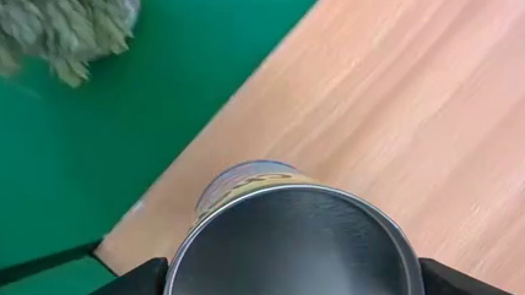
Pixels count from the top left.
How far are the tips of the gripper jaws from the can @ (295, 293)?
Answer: 6 millimetres.
